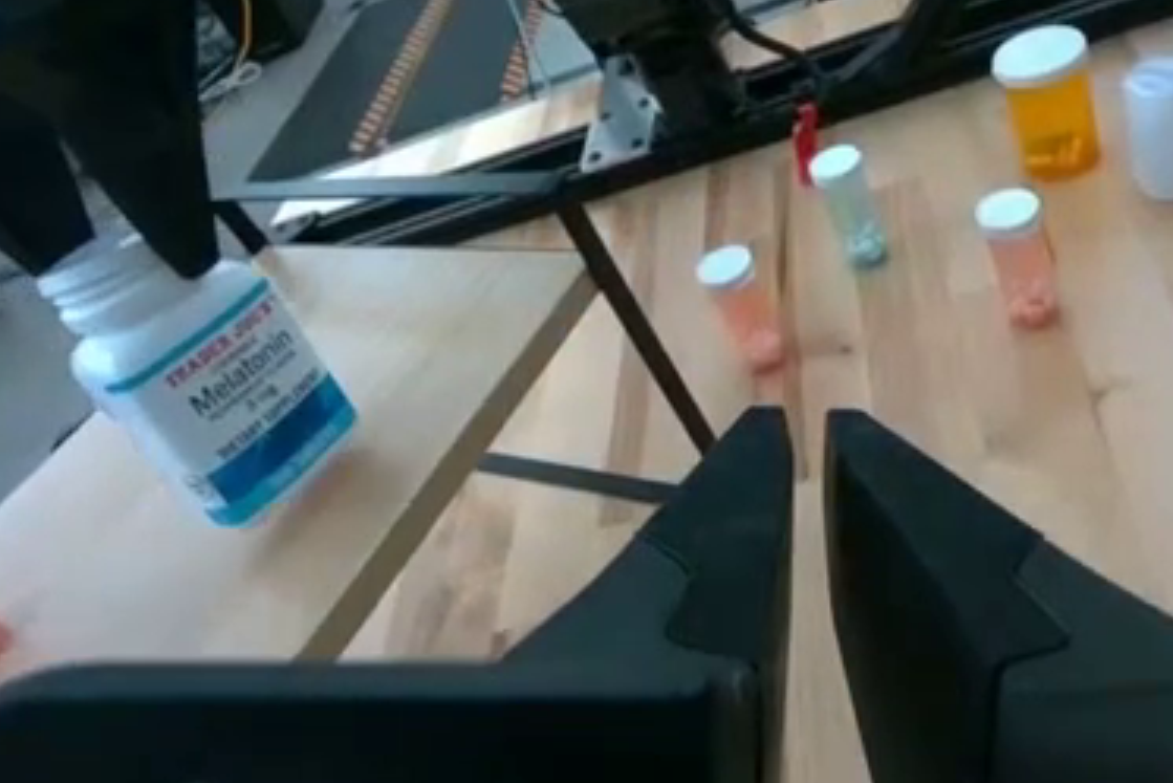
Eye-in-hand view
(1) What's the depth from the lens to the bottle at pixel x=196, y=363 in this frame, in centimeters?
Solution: The bottle at pixel x=196, y=363 sits about 27.2cm away.
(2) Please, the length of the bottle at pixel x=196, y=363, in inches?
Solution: Somewhere around 3.4in.
